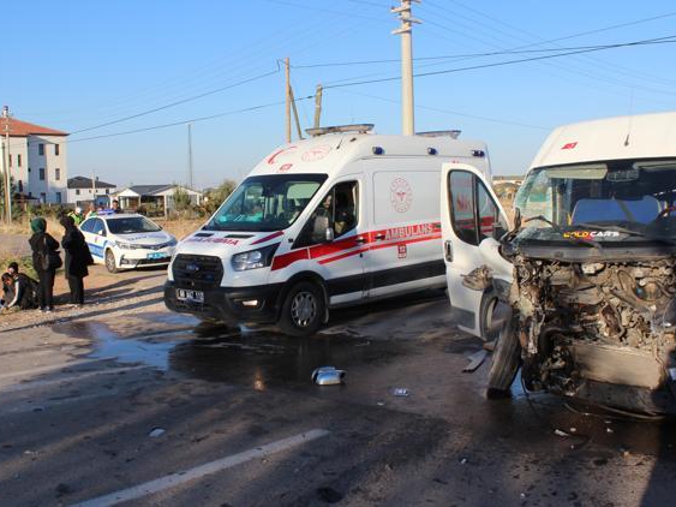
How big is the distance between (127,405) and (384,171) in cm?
548

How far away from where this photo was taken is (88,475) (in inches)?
190

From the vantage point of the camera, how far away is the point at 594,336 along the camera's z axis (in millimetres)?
5478

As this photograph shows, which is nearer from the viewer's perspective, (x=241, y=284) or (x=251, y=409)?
(x=251, y=409)

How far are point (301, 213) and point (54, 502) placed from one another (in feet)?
19.1

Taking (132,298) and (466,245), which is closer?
(466,245)

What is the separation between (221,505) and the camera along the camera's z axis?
432 cm

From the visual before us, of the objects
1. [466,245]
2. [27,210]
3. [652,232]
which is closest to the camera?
[652,232]

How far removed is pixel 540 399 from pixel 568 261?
5.01 ft

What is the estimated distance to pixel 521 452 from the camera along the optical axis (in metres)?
5.16

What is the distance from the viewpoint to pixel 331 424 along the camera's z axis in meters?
5.88

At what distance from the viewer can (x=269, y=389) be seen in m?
7.04

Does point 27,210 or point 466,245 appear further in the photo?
point 27,210

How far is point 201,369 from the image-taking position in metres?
7.95

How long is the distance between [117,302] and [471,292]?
783 centimetres

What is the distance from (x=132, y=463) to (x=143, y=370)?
9.80 feet

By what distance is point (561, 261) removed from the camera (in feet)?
18.2

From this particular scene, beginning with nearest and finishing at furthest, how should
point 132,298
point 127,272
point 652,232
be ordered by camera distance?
point 652,232
point 132,298
point 127,272

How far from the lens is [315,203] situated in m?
9.80

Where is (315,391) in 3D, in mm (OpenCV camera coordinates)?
(-215, 1292, 6993)

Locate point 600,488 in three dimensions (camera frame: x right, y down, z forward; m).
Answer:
(1.58, 1.41, 4.52)

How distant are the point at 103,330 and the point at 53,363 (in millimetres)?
2240

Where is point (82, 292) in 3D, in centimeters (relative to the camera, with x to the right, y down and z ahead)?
(-451, 69, 1300)
